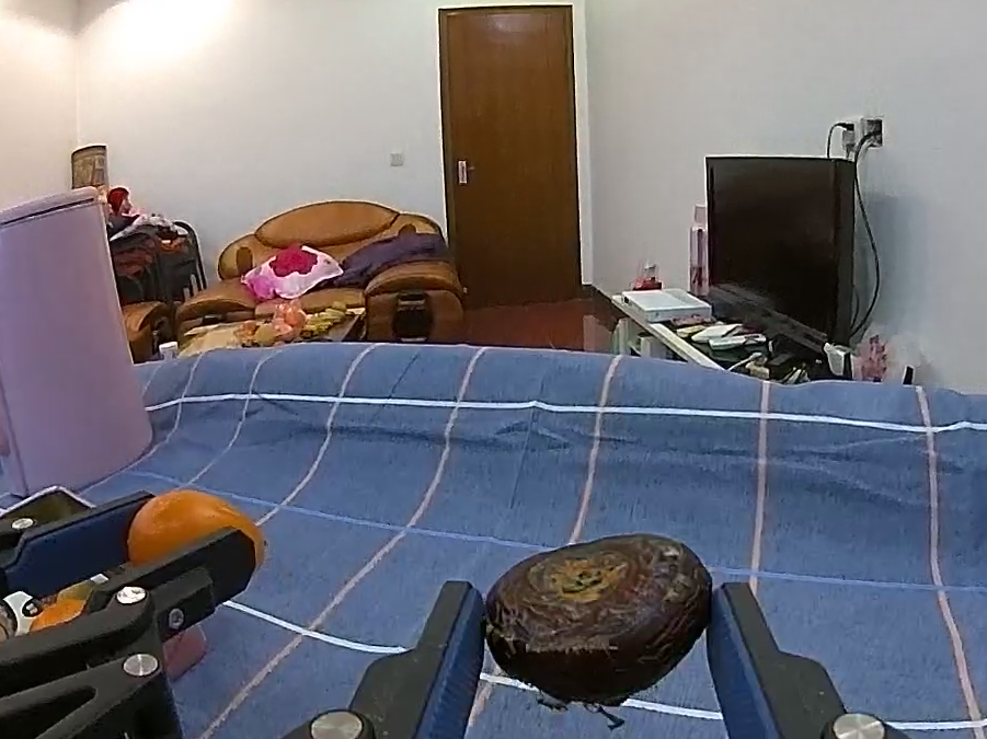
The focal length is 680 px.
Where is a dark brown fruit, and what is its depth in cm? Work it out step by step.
Pixel: (592, 622)
Endpoints: (489, 646), (709, 600)
Size in pixels = √((709 - 489)² + (646 - 600)²) = 225 px
Physical size ≈ 3.9 cm
Depth = focal length · physical size / size in pixels = 680 · 3.9 / 225 = 11.8 cm
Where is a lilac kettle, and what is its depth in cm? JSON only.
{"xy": [68, 419], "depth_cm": 38.3}
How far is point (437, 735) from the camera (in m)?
0.080
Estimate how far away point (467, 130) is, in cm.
399.8
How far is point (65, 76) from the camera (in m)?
2.993
